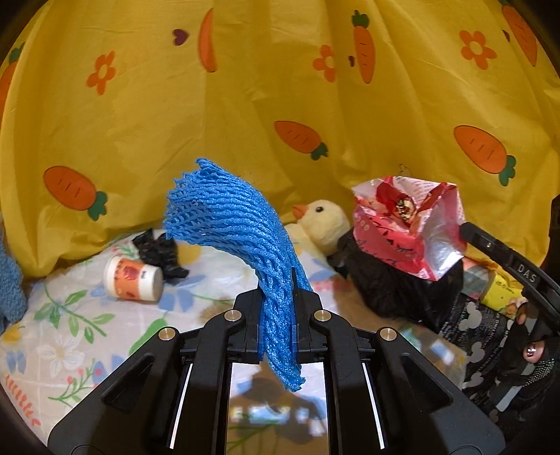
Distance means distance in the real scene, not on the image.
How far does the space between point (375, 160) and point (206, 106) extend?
0.426m

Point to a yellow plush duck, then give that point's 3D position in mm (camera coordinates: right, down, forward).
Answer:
(322, 224), at (105, 3, 488)

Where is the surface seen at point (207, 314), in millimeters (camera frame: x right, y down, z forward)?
(-99, 129, 271)

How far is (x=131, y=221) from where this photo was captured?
35.8cm

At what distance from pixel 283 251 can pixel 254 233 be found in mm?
17

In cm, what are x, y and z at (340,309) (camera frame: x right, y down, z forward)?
(9.7, 13.1, 29.5)

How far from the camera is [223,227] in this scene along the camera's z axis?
11.7 centimetres

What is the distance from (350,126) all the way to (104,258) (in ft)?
2.047

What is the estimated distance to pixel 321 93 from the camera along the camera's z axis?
1.289 feet

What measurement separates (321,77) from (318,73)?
0.011 m

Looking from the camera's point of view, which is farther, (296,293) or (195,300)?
(195,300)

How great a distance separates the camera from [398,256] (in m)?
0.173

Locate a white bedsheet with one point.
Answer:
(70, 326)

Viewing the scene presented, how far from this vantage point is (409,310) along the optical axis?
0.846 feet

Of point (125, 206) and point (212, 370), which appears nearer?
point (212, 370)

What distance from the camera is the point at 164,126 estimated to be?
0.282m

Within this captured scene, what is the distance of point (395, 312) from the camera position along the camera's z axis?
0.865 ft

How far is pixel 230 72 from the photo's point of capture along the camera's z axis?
36.4 cm

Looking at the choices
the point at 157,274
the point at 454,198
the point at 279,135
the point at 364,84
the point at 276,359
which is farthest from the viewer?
the point at 279,135
